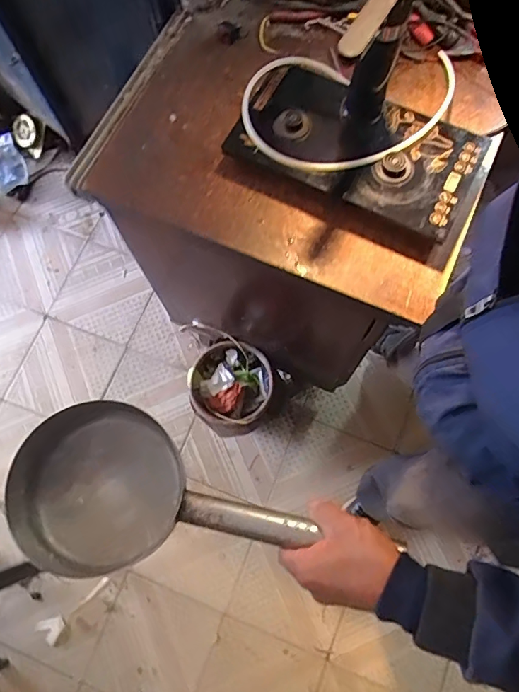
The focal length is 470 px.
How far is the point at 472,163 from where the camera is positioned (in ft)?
2.381

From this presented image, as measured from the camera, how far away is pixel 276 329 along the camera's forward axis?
133.7 centimetres

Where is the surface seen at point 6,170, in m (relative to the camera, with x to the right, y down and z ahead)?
(-0.984, -0.680, 1.832)

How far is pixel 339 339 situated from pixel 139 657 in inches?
41.25

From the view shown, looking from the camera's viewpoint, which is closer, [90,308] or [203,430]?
[203,430]

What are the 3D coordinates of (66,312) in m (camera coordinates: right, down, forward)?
(-0.682, -0.118, 1.664)

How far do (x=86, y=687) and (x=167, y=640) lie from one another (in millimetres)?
242

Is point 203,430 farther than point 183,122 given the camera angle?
Yes

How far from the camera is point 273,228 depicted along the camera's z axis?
0.753 meters

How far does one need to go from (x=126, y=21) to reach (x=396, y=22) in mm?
930

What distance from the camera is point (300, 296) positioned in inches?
52.51

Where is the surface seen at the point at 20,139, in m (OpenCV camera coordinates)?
(-0.971, -0.841, 1.919)

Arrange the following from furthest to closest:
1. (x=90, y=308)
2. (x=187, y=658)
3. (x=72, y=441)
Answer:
(x=90, y=308) → (x=187, y=658) → (x=72, y=441)

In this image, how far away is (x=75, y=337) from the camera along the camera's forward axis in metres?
1.631

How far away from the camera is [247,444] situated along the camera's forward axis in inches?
58.01

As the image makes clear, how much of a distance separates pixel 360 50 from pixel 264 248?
294 mm

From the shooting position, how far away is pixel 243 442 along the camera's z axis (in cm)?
147.6

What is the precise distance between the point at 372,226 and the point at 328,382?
2.098 ft

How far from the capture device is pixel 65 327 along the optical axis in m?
1.644

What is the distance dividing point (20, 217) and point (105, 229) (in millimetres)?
356

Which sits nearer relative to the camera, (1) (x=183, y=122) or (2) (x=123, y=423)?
(2) (x=123, y=423)

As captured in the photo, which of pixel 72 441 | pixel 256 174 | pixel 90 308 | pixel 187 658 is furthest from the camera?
pixel 90 308

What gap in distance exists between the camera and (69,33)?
1.338 meters
